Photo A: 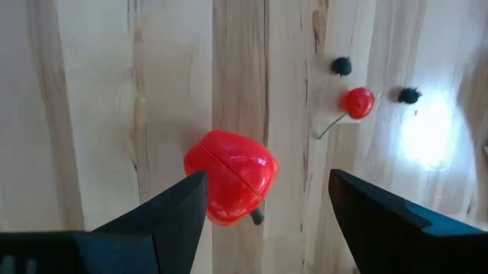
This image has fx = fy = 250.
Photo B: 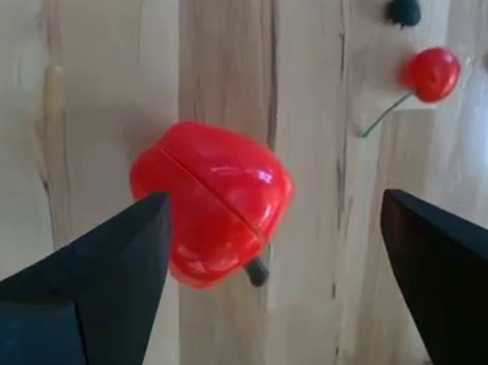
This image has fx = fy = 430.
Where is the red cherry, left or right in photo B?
right

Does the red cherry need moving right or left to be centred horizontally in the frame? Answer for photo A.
left

